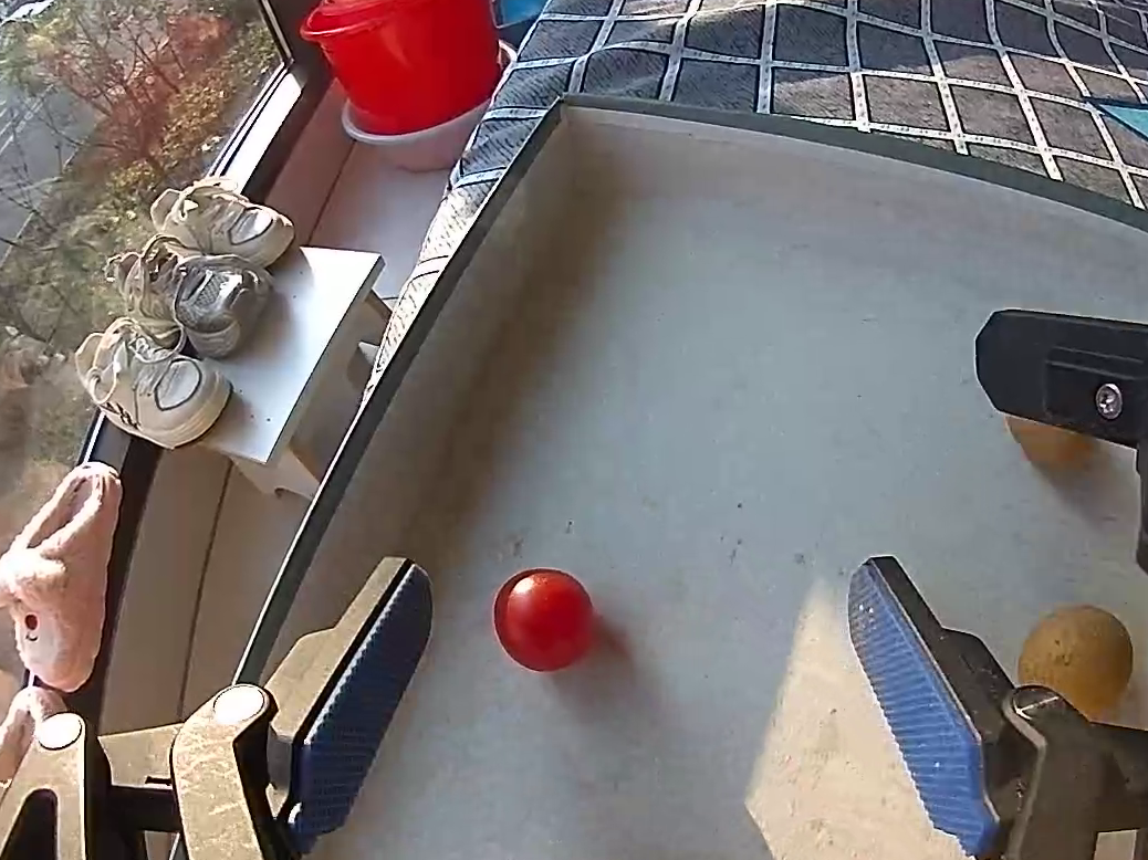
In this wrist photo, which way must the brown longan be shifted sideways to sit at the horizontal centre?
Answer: Left
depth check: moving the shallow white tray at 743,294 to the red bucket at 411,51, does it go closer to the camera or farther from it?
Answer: Farther
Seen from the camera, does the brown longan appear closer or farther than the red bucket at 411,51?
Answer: Closer
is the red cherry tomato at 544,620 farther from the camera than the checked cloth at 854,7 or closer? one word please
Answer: Closer
